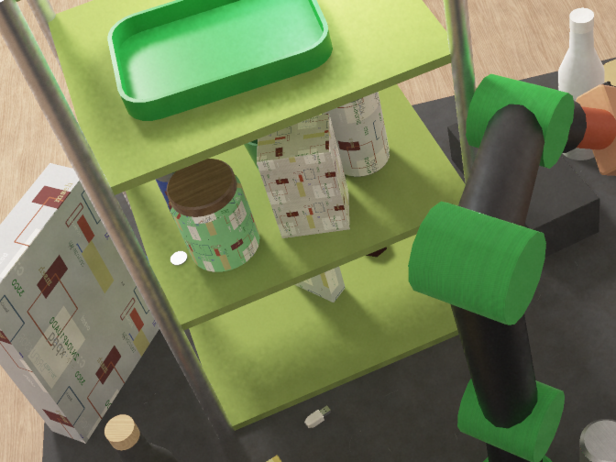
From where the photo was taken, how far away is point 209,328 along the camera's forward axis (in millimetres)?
1333

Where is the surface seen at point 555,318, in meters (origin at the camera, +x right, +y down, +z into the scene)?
(0.309, 0.109, 1.247)

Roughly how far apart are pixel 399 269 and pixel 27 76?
0.658 meters

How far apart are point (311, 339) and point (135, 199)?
11.23 inches

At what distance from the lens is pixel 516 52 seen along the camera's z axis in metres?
2.529

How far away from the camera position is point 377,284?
132.4cm

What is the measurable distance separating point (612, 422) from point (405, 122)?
0.424 meters

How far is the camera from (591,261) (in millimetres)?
1292

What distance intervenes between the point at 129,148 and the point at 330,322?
45.3cm

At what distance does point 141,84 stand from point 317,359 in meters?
0.445

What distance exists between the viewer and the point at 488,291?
2.340ft

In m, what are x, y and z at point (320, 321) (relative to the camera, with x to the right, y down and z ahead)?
(0.016, 0.117, 1.304)

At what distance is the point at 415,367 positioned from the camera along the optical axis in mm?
1243

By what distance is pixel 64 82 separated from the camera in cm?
281.6

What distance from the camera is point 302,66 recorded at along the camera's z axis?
0.955 metres

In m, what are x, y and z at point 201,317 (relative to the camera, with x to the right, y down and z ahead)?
(-0.113, 0.092, 1.073)

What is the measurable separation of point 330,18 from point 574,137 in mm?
268

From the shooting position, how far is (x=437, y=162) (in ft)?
3.766
